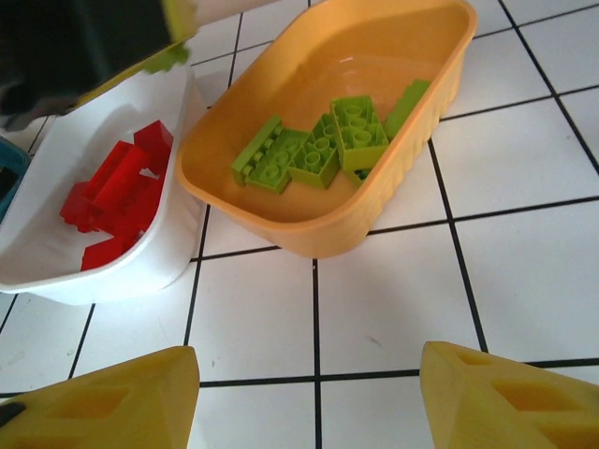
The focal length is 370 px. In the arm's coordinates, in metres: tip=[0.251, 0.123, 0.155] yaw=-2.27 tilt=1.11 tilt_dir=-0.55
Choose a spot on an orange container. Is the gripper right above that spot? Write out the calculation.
Orange container: at (374, 210)
Going straight down, the gripper lands at: (384, 434)
Error right in the image ~ 0.016 m (measured parallel to the ground, though from here the point appears left of the landing spot)
Error up in the image ~ 0.131 m
Image right, in the arm's axes = (cos(yaw), sin(yaw)) = (cos(-2.27), sin(-2.27)) = (-0.644, -0.765)
Image up, in the arm's axes = (-sin(yaw), cos(yaw)) = (0.765, -0.644)
Move = error right * image right + error up * image up = 0.016 * (-0.644, -0.765) + 0.131 * (0.765, -0.644) = (0.090, -0.097) m
Goal = tip + move = (0.251, 0.123) + (0.090, -0.097) = (0.341, 0.026) m
Length of the move = sqrt(0.090**2 + (-0.097)**2) = 0.132 m
Lined up (within 0.02 m)? 0.132 >= 0.02, so no
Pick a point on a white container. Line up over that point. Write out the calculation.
White container: at (56, 150)
Going straight down, the gripper lands at: (384, 434)
Error right in the image ~ -0.280 m
Error up in the image ~ 0.254 m
Image right, in the arm's axes = (cos(yaw), sin(yaw)) = (cos(-2.27), sin(-2.27)) = (-0.644, -0.765)
Image up, in the arm's axes = (-sin(yaw), cos(yaw)) = (0.765, -0.644)
Move = error right * image right + error up * image up = -0.280 * (-0.644, -0.765) + 0.254 * (0.765, -0.644) = (0.375, 0.051) m
Goal = tip + move = (0.251, 0.123) + (0.375, 0.051) = (0.626, 0.174) m
Length of the move = sqrt(0.375**2 + 0.051**2) = 0.378 m
Lined up to begin with (within 0.02 m)? 0.378 >= 0.02, so no
